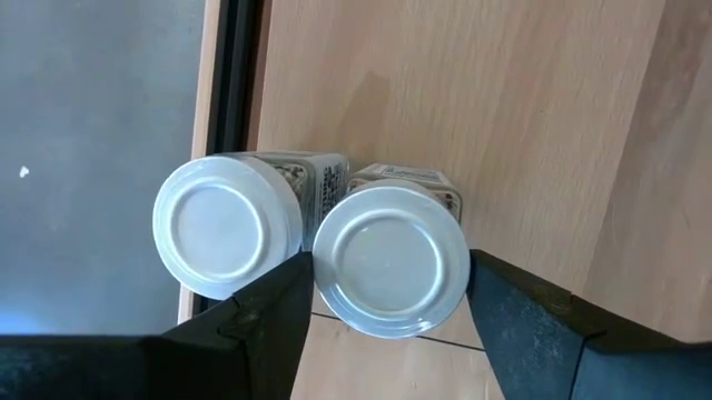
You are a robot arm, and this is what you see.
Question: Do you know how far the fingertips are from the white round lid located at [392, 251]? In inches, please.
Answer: Approximately 0.3 in.

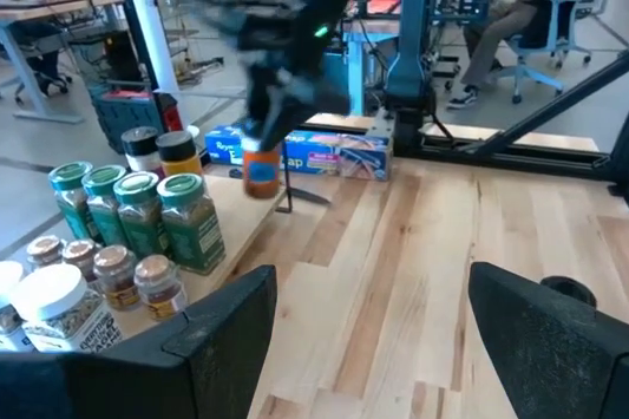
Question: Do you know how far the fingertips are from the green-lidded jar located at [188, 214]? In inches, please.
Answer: Approximately 12.5 in.

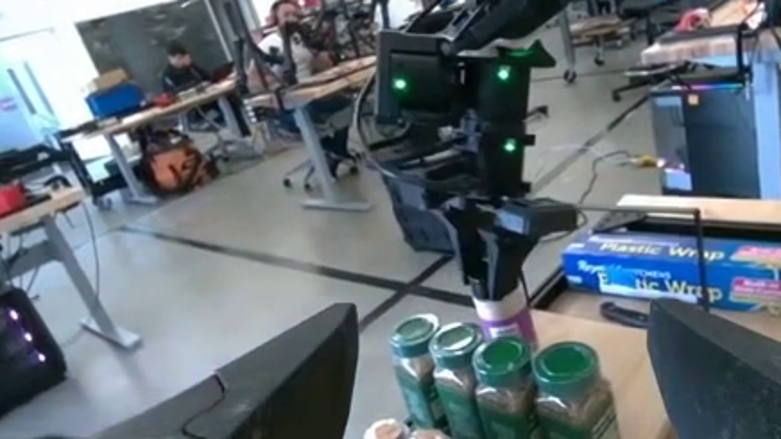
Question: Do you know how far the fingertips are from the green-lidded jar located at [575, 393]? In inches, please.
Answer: Approximately 11.6 in.

